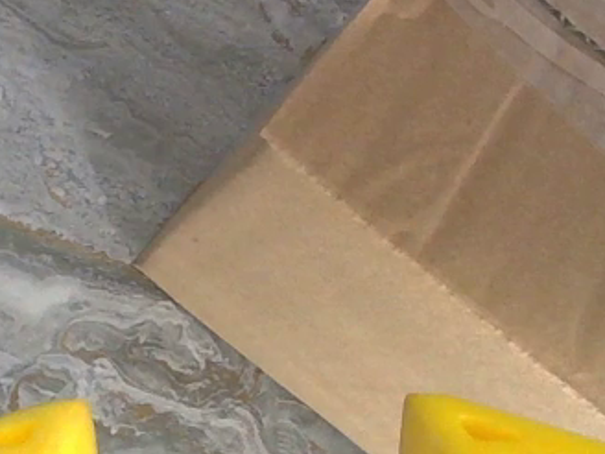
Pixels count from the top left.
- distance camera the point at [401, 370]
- The depth is 18.6 cm.
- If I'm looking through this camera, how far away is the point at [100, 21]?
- It's roughly 29.0 cm from the lens.
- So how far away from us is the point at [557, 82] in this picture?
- Depth: 15.2 cm.
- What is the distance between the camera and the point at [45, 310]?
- 26.0 cm.
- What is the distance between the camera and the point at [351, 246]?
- 14.4 cm from the camera.
